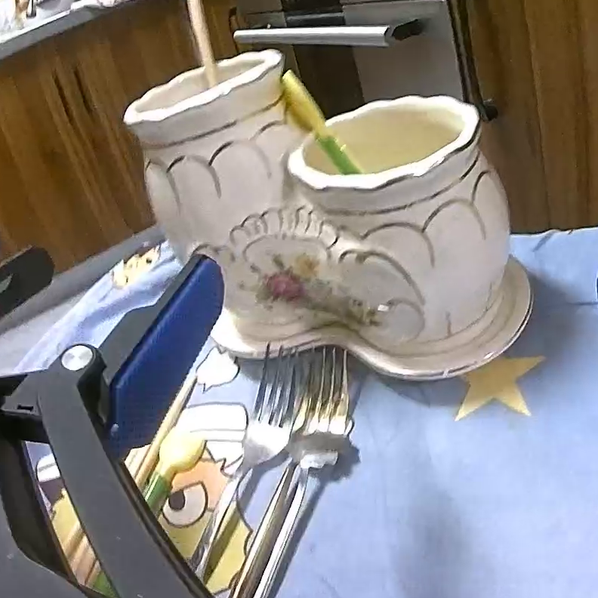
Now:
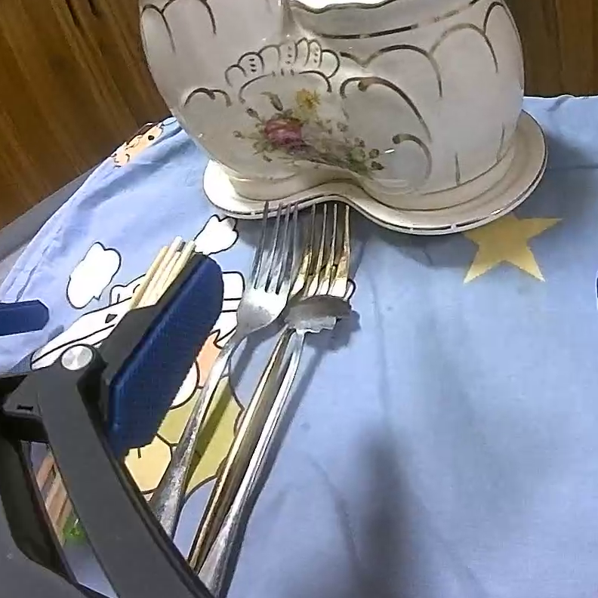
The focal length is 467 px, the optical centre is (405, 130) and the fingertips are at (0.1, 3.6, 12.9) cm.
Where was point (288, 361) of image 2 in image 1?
[293, 490]
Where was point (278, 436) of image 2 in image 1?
[287, 554]
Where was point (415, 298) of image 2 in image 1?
[411, 435]
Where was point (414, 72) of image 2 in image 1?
[408, 245]
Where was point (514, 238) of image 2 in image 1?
[503, 377]
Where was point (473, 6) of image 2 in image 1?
[463, 181]
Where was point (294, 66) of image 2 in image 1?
[295, 231]
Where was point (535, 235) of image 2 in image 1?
[522, 374]
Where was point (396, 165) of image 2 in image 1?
[391, 323]
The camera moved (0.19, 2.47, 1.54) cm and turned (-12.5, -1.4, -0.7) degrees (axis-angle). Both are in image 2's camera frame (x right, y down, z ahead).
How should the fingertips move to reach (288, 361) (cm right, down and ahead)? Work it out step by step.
In image 1: (293, 490)
Lens distortion: too large to triangulate
Estimated depth ≈ 17.0 cm
Right of the camera ≈ -4.8 cm
Down from the camera ≈ 9.5 cm
Offset = (right, down, depth) − fingertips = (-4.8, 9.5, 17.0) − (0.1, 3.6, 12.9) = (-4.9, 5.9, 4.1) cm
Between the fingers? no
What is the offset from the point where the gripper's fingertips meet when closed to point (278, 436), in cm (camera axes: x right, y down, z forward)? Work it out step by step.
In image 1: (287, 554)
Lens distortion: too large to triangulate
Estimated depth ≈ 14.2 cm
Right of the camera ≈ -4.8 cm
Down from the camera ≈ 11.4 cm
Offset = (right, down, depth) − fingertips = (-4.8, 11.4, 14.2) − (0.1, 3.6, 12.9) = (-4.9, 7.8, 1.3) cm
Between the fingers? no
